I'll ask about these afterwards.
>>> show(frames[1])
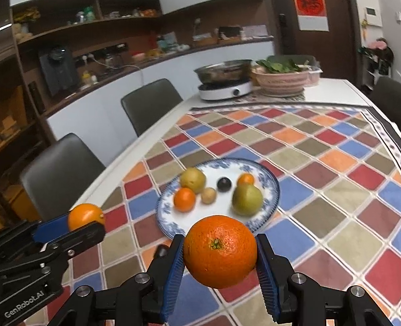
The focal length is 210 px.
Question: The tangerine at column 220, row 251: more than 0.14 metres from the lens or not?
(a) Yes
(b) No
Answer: (b)

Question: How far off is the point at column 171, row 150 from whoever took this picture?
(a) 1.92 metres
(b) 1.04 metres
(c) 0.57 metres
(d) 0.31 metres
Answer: (c)

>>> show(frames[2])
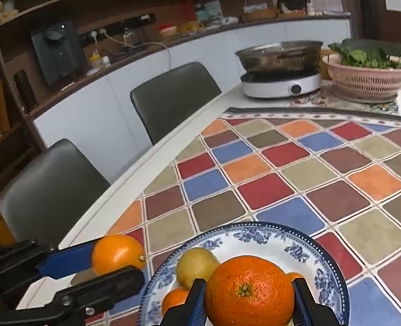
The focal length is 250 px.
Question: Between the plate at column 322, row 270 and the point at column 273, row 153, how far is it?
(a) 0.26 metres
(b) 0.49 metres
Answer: (a)

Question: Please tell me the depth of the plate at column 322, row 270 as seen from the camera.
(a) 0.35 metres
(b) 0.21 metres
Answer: (b)

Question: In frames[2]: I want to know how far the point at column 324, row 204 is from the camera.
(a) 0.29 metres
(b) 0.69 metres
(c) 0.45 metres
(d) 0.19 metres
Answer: (a)

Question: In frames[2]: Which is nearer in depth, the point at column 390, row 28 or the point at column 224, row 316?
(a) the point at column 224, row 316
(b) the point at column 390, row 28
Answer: (a)

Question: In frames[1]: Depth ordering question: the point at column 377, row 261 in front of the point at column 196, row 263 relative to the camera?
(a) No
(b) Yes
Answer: (a)

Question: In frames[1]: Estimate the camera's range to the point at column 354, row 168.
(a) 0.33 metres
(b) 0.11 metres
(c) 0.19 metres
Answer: (a)

